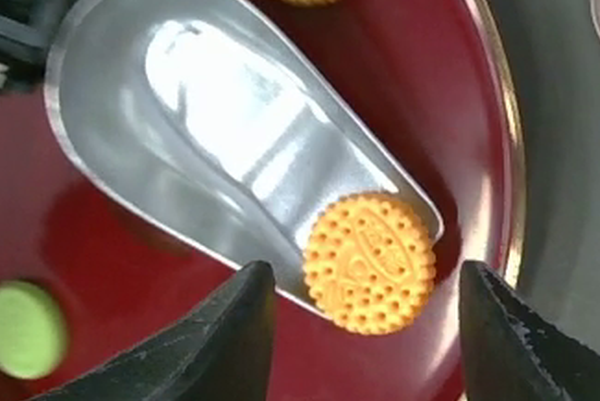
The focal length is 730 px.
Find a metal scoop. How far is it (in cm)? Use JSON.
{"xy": [228, 133], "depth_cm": 25.4}
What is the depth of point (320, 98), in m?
0.247
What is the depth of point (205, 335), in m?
0.101
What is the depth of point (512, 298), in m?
0.120
